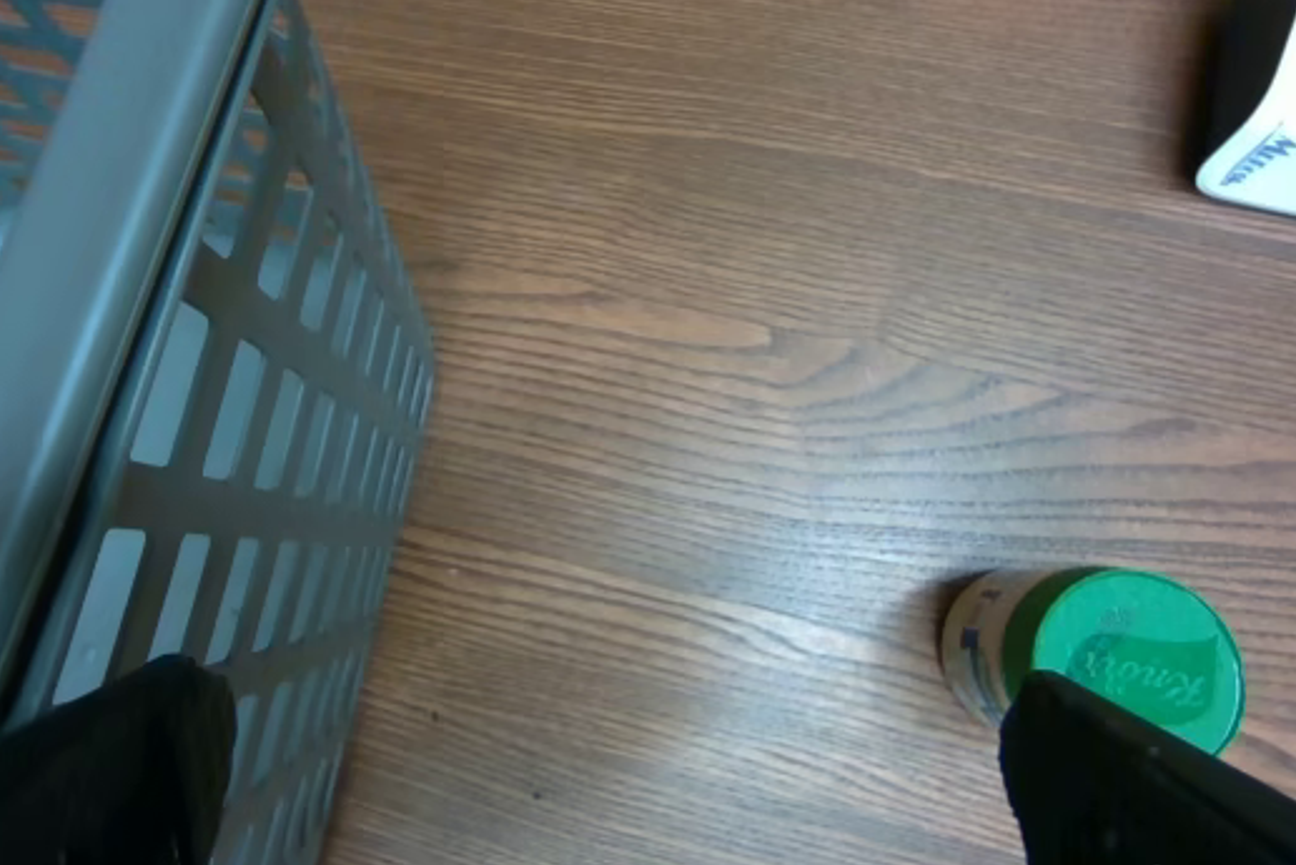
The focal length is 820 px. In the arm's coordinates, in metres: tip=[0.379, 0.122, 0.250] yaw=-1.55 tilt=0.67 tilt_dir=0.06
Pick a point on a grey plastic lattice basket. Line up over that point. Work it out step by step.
Grey plastic lattice basket: pixel (116, 362)
Going straight down, the gripper lands at: (623, 626)
Offset right in the image ≈ -0.050 m
Offset up in the image ≈ 0.036 m
Image right, in the arm's axes = (cos(yaw), sin(yaw)) = (cos(-1.55), sin(-1.55)) = (0.021, -1.000)
Image up, in the arm's axes = (-sin(yaw), cos(yaw)) = (1.000, 0.021)
Move = offset right × image right + offset up × image up = -0.050 × (0.021, -1.000) + 0.036 × (1.000, 0.021) = (0.035, 0.051) m
New position = tip + move = (0.379, 0.122) + (0.035, 0.051) = (0.414, 0.173) m
Length of the move = √(0.035² + 0.051²) = 0.062 m
Lined up to begin with (within 0.02 m)? 0.062 ≥ 0.02, so no
